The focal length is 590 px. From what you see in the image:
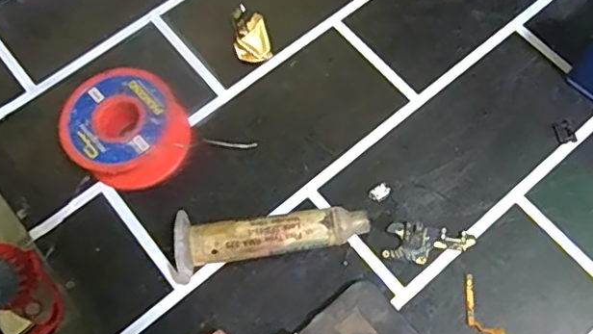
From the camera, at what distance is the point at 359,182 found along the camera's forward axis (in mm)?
295

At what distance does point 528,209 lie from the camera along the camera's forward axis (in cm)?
28.0

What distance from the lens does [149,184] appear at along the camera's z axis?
1.008 feet

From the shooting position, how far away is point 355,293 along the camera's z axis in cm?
26.8

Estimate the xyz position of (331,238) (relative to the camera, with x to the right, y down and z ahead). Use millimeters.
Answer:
(17, 33, 272)

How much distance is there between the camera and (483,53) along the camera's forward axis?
31.6 centimetres

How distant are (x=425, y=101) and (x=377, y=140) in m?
0.03

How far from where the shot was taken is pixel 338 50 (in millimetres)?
325

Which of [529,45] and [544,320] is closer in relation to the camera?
[544,320]

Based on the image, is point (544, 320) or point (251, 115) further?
point (251, 115)

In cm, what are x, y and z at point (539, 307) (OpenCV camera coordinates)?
(11.3, 6.5, 26.3)

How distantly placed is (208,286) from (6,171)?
0.404ft

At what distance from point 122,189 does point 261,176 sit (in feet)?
0.22

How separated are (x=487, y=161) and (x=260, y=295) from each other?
0.13 metres

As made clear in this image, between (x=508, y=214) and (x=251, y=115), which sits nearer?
(x=508, y=214)

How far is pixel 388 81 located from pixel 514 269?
118 mm

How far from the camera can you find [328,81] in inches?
12.56

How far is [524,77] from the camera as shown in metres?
0.31

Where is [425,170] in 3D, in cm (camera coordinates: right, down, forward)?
(6.7, 0.2, 29.3)

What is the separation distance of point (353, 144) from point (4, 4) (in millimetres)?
220

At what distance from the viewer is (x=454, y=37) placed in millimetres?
321
